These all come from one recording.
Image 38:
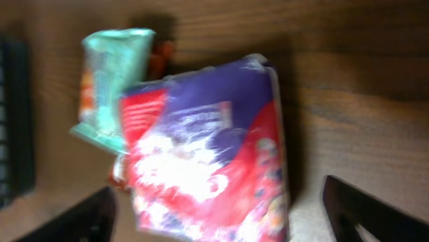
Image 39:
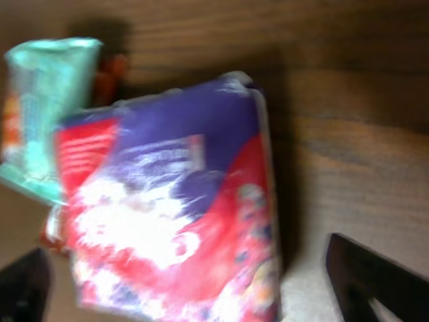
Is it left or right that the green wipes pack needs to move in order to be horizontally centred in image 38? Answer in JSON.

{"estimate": "right"}

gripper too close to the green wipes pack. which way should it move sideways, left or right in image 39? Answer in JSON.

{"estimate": "right"}

